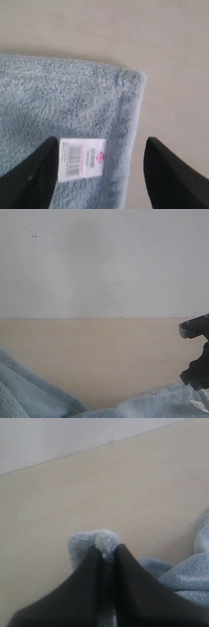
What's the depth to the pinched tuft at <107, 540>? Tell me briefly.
0.124 m from the camera.
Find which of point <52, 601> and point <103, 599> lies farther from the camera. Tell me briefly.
Point <103, 599> is deeper.
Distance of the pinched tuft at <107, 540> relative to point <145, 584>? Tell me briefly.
Straight line: 0.050 m.
